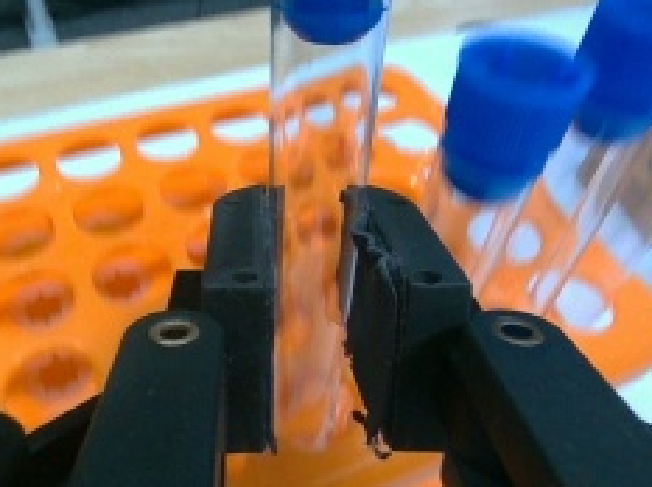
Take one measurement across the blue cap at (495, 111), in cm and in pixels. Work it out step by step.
Physical size ≈ 1.5 cm
Edges: (451, 88), (557, 144)
Size in the image = √((557 − 451)² + (144 − 88)²) = 120 px
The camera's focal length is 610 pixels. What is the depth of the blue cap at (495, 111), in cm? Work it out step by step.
Distance from the camera = focal length × physical size ÷ size in the image = 610 × 1.5 ÷ 120 = 7.6 cm
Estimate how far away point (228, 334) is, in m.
0.08
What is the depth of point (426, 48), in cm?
31.9
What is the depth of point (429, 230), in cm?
8.5
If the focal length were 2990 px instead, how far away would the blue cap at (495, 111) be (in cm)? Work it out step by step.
Distance from the camera = focal length × physical size ÷ size in the image = 2990 × 1.5 ÷ 120 = 37.4 cm
